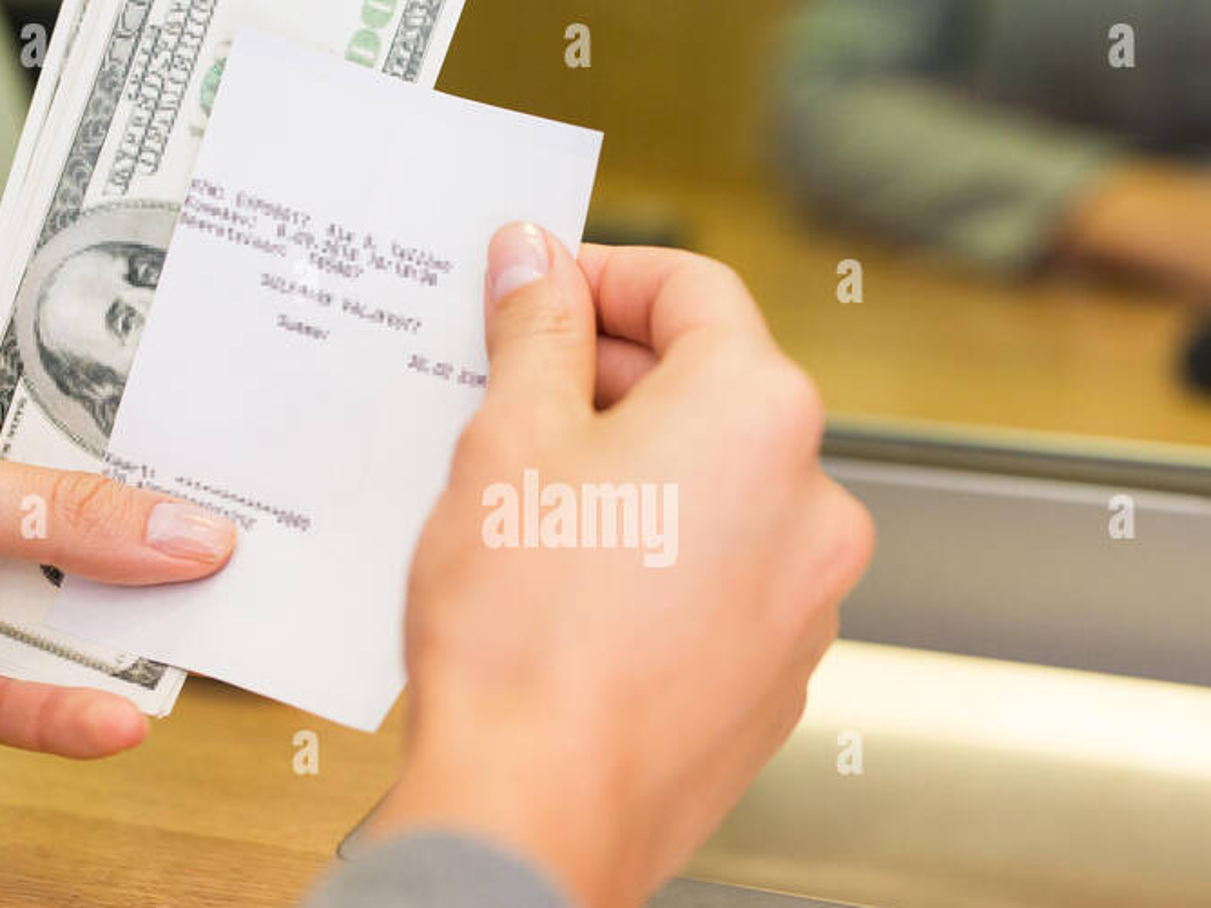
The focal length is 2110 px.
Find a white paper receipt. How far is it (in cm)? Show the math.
Location: (319, 363)
Edge pixels: (229, 678), (399, 80)
Size in pixels = sqrt((399 - 229)^2 + (678 - 80)^2) = 622 px
True size ≈ 13.2 cm
Depth = focal length * true size / size in pixels = 2110 * 13.2 / 622 = 44.8 cm
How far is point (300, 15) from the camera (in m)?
0.469
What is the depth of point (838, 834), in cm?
60.4
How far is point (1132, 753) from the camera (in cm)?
61.8
